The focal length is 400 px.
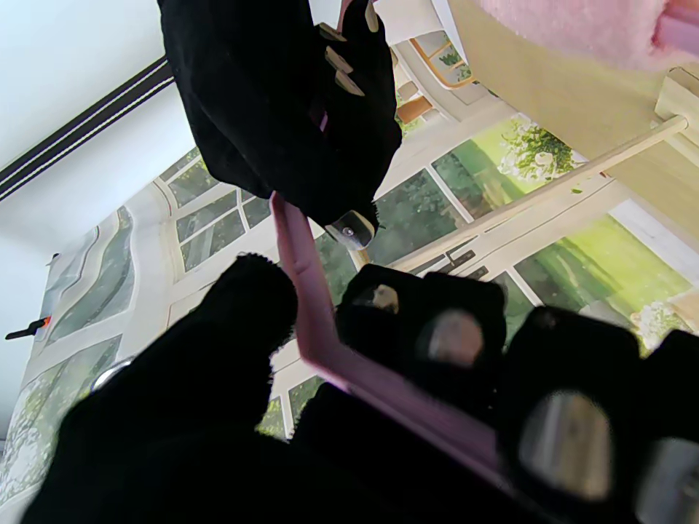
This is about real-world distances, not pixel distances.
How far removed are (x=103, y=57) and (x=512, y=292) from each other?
1.08 m

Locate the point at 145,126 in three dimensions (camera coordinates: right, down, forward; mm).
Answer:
(-535, -357, 1109)

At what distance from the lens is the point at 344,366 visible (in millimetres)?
86

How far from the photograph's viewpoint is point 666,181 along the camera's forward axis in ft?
1.45

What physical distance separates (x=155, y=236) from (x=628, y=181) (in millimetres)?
1035

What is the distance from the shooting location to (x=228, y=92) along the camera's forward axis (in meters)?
0.12

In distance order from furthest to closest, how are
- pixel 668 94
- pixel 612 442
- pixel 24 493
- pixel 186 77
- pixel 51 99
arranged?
pixel 51 99, pixel 24 493, pixel 668 94, pixel 186 77, pixel 612 442

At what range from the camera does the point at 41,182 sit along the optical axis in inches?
44.53

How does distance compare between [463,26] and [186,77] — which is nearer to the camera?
[186,77]

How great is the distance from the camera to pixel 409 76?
95.9 centimetres

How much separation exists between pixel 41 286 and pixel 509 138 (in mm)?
1379

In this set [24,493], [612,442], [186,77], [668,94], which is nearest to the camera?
[612,442]

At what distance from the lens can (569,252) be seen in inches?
23.35

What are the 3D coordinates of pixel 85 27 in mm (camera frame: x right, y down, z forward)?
(-595, -532, 960)

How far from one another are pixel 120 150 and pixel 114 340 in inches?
21.21

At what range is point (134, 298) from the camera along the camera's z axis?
946 mm

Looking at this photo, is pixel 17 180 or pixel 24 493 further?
pixel 17 180

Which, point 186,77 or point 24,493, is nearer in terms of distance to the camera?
point 186,77

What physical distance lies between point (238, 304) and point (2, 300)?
157.5 cm

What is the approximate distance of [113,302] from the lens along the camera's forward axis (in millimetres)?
969

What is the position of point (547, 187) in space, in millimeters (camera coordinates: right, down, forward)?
(199, -75, 381)

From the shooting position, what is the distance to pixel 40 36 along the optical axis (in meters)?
0.94

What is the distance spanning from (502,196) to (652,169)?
270 millimetres
